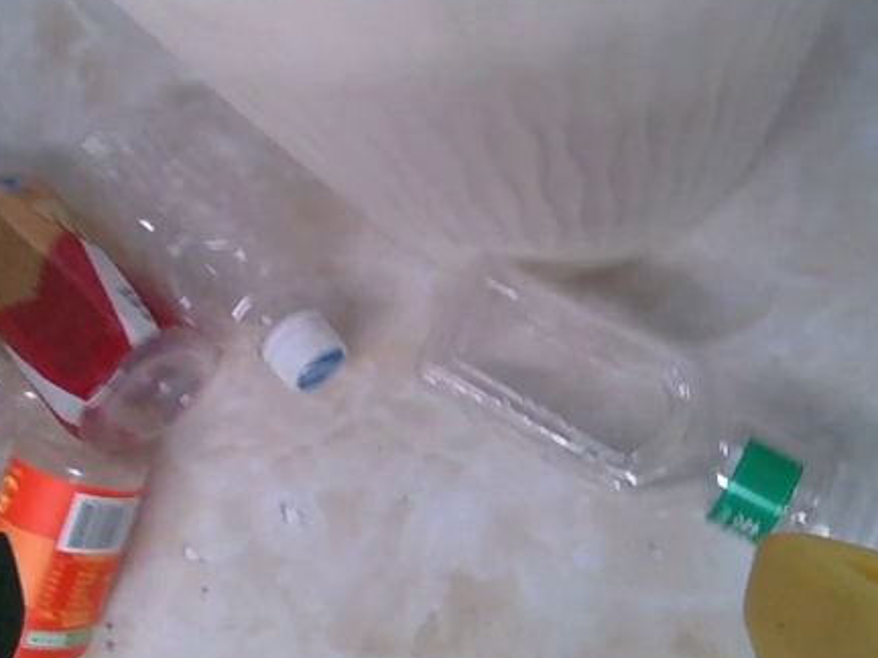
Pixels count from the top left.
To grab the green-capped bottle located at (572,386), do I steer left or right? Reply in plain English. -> In the photo, the green-capped bottle located at (572,386) is found to the right of the gripper.
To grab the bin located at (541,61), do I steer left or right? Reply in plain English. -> In the photo, the bin located at (541,61) is found to the right of the gripper.
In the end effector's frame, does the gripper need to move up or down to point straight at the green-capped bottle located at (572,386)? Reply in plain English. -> In the tool frame, pointing straight at the green-capped bottle located at (572,386) requires the gripper to move down.
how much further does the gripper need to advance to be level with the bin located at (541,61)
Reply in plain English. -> Along the gripper's pointing direction, the bin located at (541,61) lies ahead of the fingertips by 104 millimeters.
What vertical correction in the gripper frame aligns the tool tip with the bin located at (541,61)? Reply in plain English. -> The up/down move of the end effector in its own frame that lines it up with the bin located at (541,61) is 39 millimeters up.
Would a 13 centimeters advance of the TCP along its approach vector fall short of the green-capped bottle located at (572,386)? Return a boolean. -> True
